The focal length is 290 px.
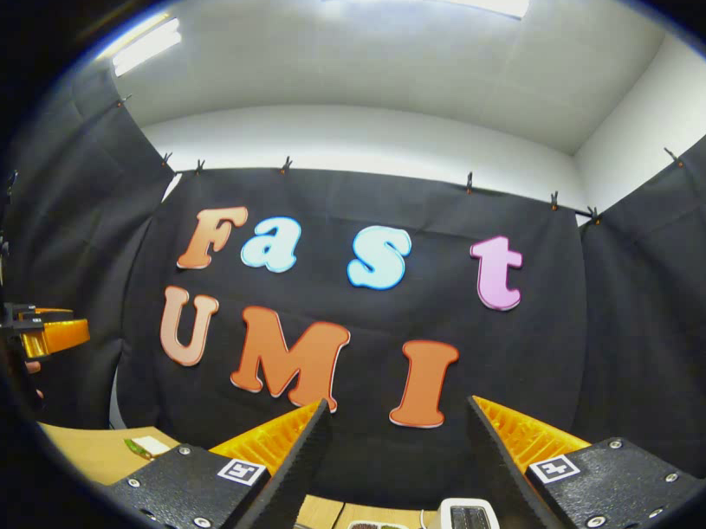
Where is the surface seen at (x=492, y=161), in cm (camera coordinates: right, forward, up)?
(125.3, 218.8, 112.5)

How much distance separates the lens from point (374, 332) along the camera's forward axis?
705 mm

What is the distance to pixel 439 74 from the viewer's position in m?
1.85

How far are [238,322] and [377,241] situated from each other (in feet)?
1.60

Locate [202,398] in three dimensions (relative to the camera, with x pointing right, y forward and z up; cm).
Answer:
(-47.2, 64.8, -43.4)

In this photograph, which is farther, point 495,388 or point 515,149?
point 515,149

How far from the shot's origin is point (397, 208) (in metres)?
0.90

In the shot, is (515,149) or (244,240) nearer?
(244,240)

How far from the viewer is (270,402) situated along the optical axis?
2.166ft

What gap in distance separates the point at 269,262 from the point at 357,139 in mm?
1910

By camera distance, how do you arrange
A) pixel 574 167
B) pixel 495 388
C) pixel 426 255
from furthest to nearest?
1. pixel 574 167
2. pixel 426 255
3. pixel 495 388

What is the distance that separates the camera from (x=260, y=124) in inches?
92.49

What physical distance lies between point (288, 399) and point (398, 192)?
2.702ft

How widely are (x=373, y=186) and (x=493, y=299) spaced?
0.59 meters

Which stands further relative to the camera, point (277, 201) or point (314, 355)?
point (277, 201)

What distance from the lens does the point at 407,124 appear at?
2318 millimetres

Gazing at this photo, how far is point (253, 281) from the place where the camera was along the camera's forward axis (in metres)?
0.78

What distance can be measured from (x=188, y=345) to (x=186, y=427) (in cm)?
31.1

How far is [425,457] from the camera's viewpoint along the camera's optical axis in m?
0.55

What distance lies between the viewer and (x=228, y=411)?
64.4 centimetres

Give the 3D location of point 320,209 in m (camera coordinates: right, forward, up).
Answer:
(-0.114, 0.912, 0.207)

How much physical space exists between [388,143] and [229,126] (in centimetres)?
167.0

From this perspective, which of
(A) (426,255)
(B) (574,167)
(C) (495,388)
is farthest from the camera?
(B) (574,167)
